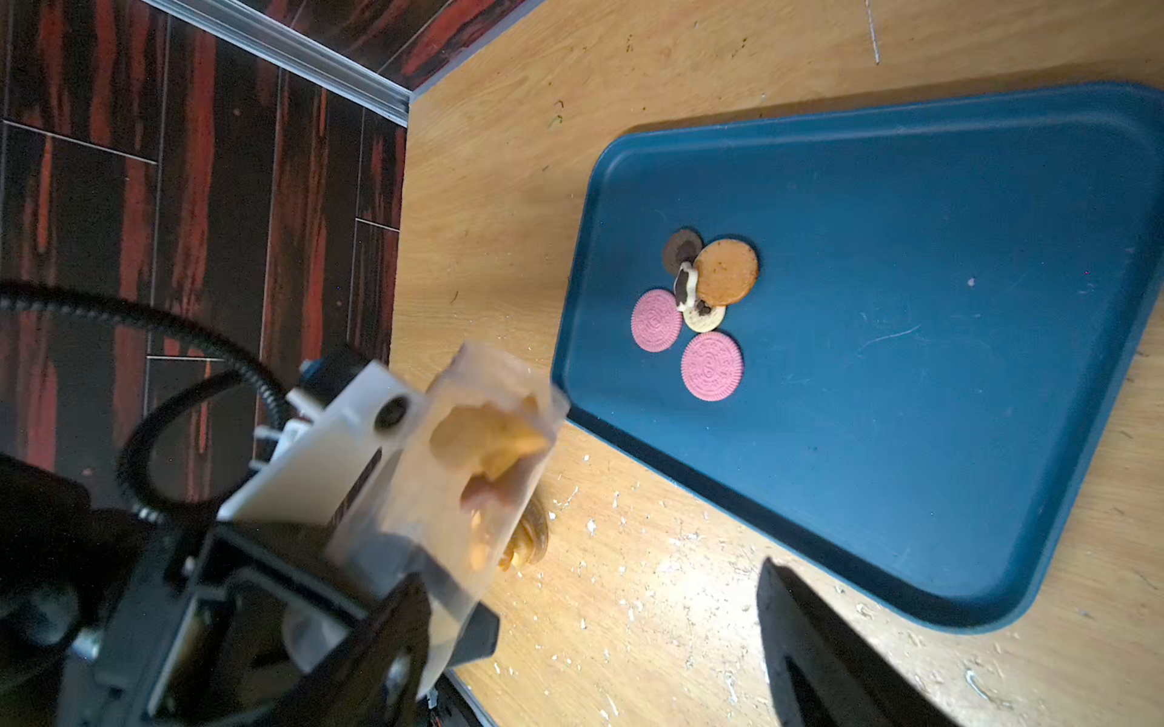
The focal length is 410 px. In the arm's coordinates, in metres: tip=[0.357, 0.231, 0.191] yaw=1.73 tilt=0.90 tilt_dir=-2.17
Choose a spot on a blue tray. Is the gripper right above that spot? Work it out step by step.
Blue tray: pixel (944, 409)
Spot straight below the gripper: (813, 486)
Offset right in the picture ~ 0.058 m
Offset up in the picture ~ 0.040 m
Picture right, in the arm's axes = (cos(yaw), sin(yaw)) = (cos(1.73), sin(1.73)) = (-0.159, 0.987)
Picture up, in the arm's axes = (-sin(yaw), cos(yaw)) = (-0.987, -0.159)
Move = offset right * picture right + offset up * picture up = 0.058 * (-0.159, 0.987) + 0.040 * (-0.987, -0.159) = (-0.049, 0.051) m
New position = tip + move = (0.357, 0.231) + (-0.049, 0.051) = (0.308, 0.282) m
Distance to move = sqrt((-0.049)**2 + 0.051**2) = 0.071 m
Lined up (within 0.02 m)? 0.071 >= 0.02, so no
